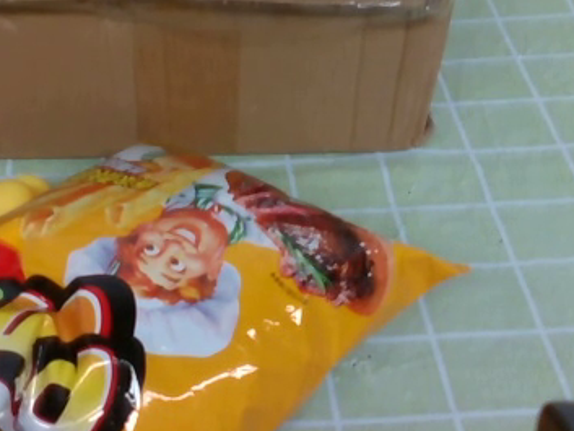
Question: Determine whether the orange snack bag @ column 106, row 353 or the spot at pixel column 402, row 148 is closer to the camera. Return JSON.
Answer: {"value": "orange snack bag @ column 106, row 353"}

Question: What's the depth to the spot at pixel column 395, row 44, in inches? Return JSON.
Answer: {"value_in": 19}

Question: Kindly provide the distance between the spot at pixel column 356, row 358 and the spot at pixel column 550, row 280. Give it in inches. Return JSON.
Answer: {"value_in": 4}

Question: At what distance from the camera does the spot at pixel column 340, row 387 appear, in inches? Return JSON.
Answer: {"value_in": 17}

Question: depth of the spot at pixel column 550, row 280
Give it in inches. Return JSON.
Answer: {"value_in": 19}

